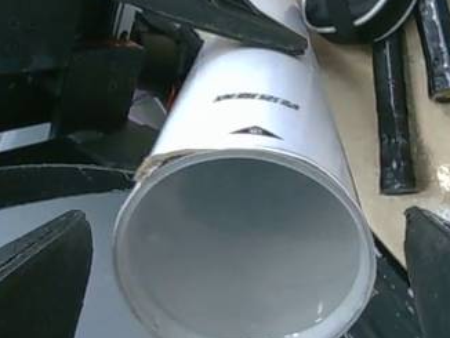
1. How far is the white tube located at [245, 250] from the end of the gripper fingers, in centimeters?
Roughly 1.5 cm.
